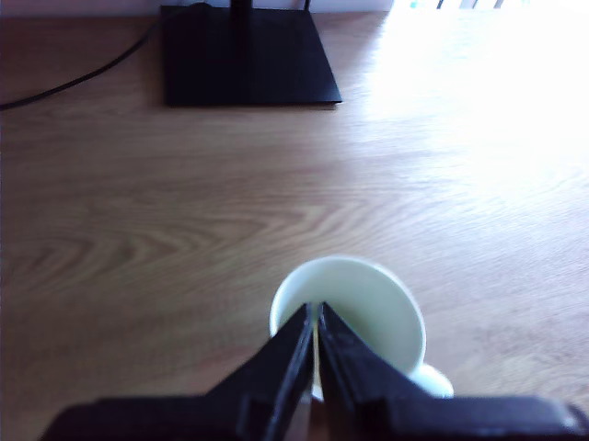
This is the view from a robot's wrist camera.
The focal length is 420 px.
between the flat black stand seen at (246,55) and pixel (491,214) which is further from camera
the flat black stand seen at (246,55)
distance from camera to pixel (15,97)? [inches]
14.5 inches
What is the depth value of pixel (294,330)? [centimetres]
10.9 centimetres
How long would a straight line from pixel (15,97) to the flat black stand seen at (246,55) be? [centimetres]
21.7 centimetres
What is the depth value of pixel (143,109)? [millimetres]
381 millimetres
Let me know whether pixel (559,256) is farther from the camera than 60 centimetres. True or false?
false
